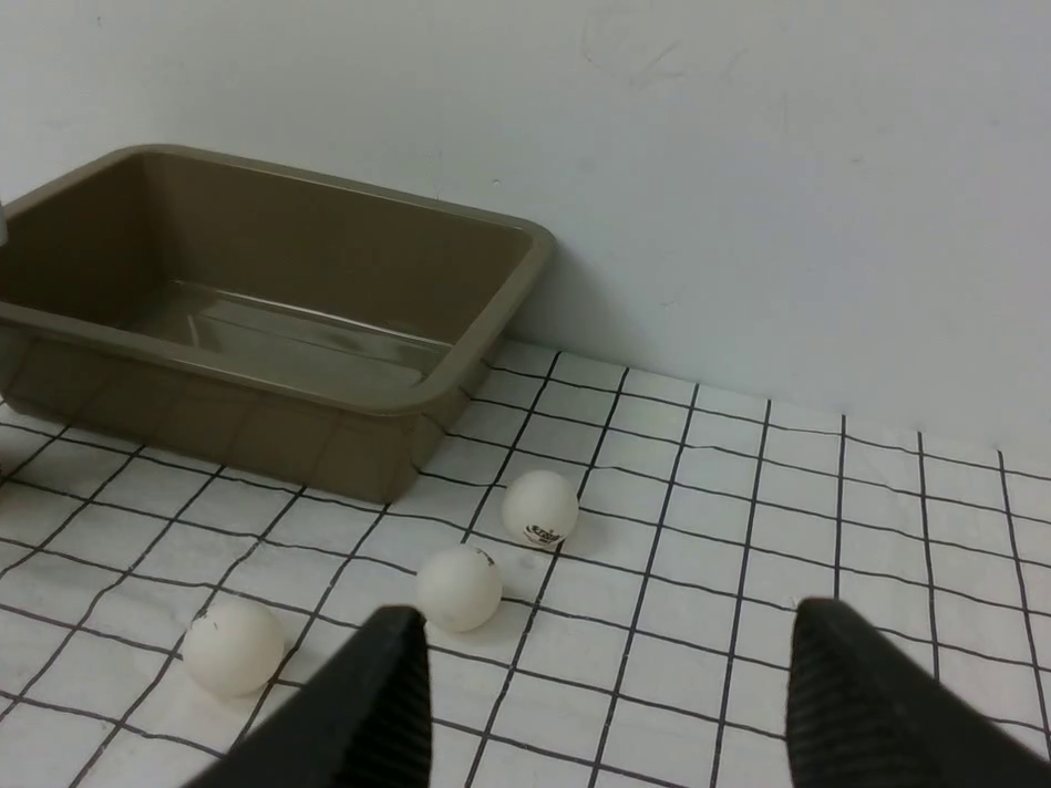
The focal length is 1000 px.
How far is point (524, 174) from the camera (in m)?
0.64
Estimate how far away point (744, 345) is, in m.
0.66
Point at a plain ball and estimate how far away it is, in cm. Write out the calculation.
Position in the image: (235, 645)
Opposite edges: (202, 687), (265, 607)
Size in the image = sqrt((265 - 202)^2 + (687 - 607)^2) = 102 px
Actual size ≈ 4.1 cm
Depth = focal length * actual size / size in the image = 1000 * 4.1 / 102 = 40.2 cm
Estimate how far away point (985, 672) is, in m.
0.49
